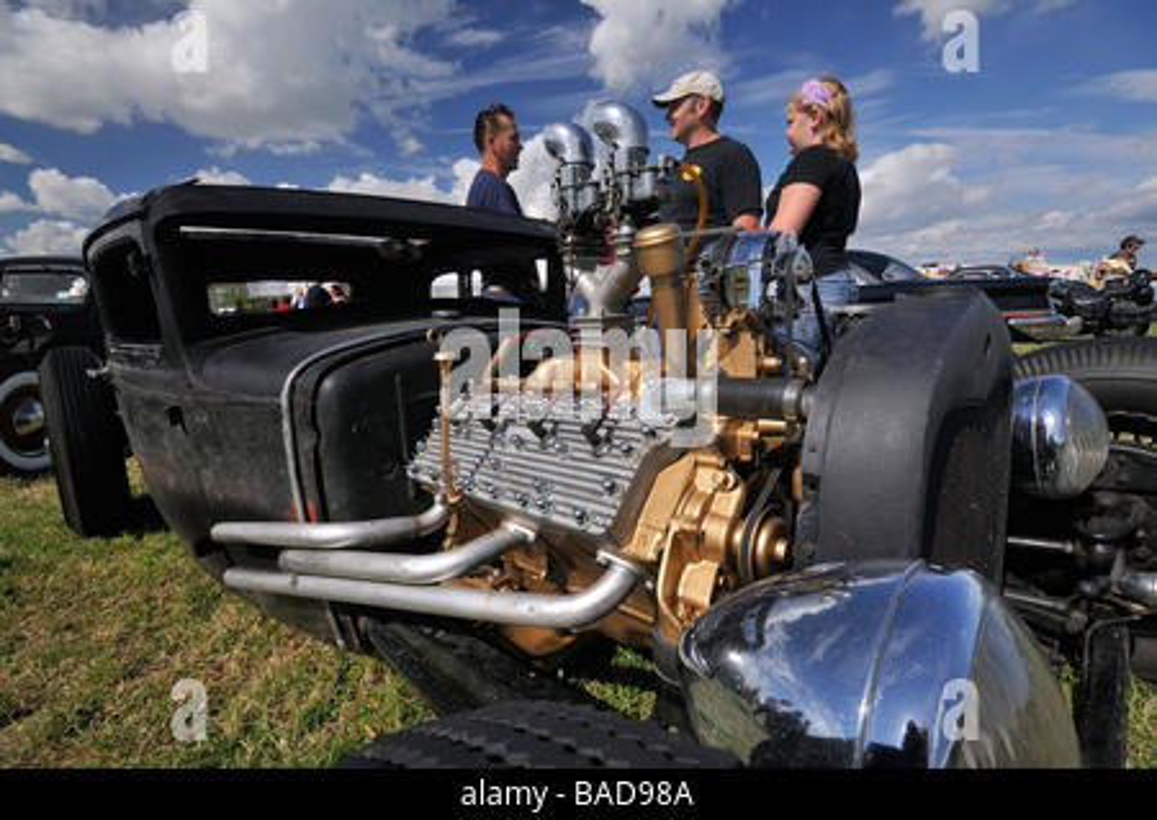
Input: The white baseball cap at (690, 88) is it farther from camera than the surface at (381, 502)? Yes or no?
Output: yes
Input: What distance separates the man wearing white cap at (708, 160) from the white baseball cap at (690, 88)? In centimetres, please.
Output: ~25.6 centimetres
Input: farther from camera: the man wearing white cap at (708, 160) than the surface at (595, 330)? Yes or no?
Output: yes
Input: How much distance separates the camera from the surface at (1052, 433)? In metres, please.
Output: ~1.599 metres
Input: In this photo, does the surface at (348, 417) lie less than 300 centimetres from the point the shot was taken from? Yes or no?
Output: yes
